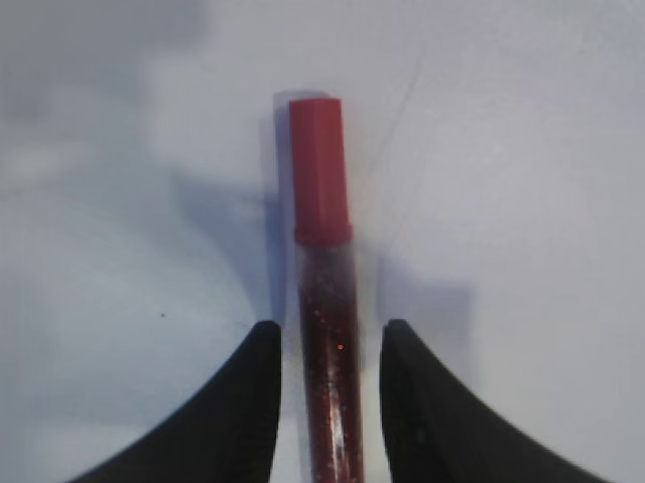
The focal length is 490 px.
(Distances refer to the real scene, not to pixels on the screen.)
(1) How far are the spot at column 290, row 247 and the spot at column 134, row 148 from each other?
Solution: 43 millimetres
(2) Tell me how far it is between the spot at column 122, row 292 and the spot at column 330, row 391.
Solution: 58 millimetres
(3) distance from the spot at column 213, row 122 to the spot at column 103, row 17?
Solution: 31 millimetres
